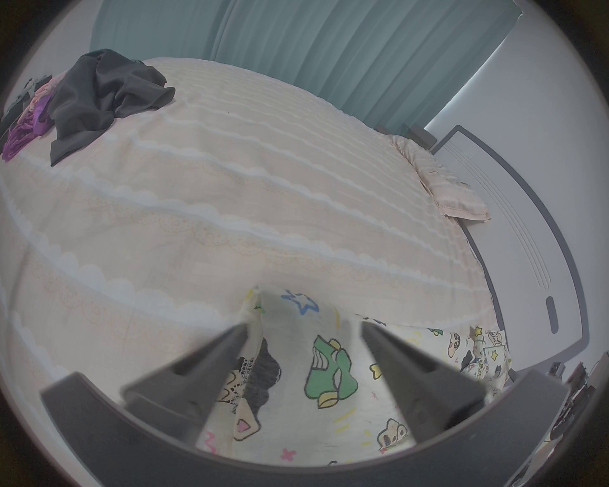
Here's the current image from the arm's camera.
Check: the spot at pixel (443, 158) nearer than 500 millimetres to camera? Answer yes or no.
No.
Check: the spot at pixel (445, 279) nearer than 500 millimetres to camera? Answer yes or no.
Yes.
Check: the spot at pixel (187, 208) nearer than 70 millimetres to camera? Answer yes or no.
No.
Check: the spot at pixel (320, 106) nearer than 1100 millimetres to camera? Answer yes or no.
Yes.
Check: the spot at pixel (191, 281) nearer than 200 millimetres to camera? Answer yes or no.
Yes.
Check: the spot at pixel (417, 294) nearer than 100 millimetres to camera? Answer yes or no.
No.
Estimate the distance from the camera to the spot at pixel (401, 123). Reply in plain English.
The distance between the lens and the spot at pixel (401, 123) is 1106 millimetres.
